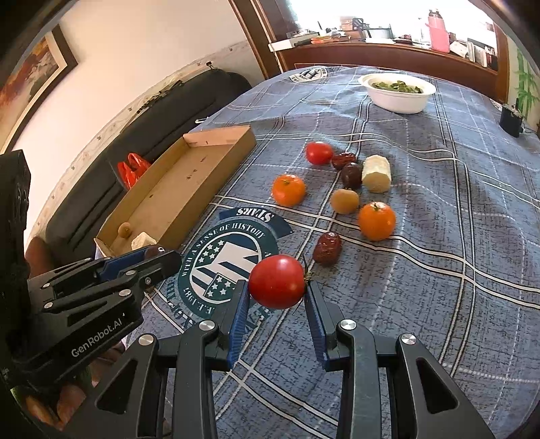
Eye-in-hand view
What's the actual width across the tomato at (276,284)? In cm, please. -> 3.1
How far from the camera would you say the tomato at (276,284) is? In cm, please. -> 10.6
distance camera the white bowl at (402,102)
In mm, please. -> 247
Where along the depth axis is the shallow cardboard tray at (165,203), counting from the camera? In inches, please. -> 12.6
